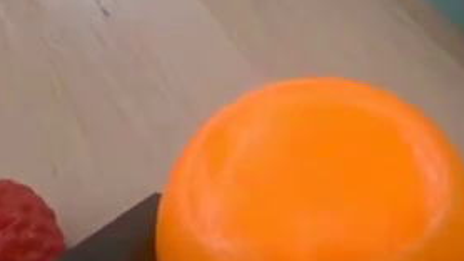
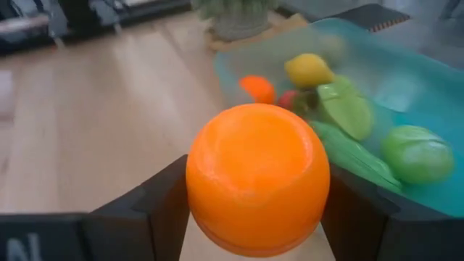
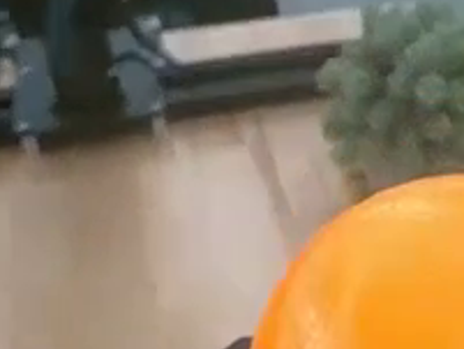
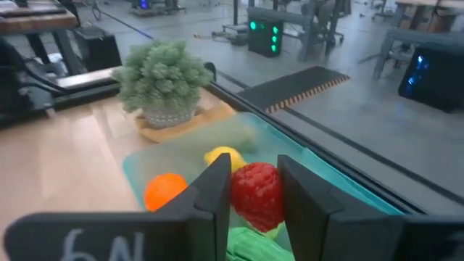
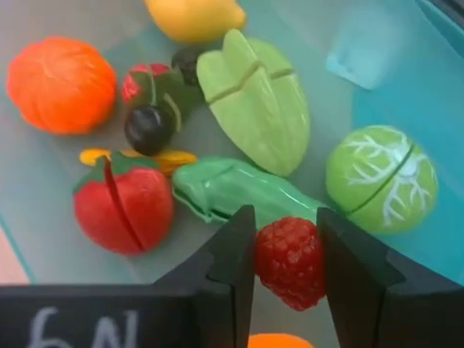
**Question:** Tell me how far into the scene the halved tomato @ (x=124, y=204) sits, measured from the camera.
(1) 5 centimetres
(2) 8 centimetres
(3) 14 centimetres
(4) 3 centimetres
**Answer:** 3

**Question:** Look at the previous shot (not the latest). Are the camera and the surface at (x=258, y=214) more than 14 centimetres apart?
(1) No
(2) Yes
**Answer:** 1

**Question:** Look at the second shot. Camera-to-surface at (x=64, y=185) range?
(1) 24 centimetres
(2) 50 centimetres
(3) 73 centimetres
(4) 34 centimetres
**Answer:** 1

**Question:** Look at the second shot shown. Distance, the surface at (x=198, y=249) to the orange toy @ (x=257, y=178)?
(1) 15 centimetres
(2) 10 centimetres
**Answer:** 1

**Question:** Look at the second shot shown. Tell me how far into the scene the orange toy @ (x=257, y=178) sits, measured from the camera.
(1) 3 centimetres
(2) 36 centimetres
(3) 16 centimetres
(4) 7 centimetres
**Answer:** 4

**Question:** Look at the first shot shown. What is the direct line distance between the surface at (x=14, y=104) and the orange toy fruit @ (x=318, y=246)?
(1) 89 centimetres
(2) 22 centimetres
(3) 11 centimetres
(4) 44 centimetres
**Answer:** 3

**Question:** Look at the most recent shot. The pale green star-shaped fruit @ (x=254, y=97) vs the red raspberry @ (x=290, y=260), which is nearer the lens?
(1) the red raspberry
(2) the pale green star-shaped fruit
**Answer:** 1

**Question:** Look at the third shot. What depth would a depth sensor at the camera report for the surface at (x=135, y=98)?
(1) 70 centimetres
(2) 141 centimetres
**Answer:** 1

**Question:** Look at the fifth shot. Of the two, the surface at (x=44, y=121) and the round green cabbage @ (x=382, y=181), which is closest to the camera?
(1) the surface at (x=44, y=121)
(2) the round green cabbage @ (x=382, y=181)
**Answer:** 2

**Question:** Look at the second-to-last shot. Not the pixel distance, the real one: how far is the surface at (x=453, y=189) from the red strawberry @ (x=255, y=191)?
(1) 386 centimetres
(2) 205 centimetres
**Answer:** 2

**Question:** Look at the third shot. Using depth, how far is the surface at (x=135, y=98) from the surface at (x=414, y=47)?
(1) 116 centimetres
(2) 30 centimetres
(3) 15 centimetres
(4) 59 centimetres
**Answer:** 2

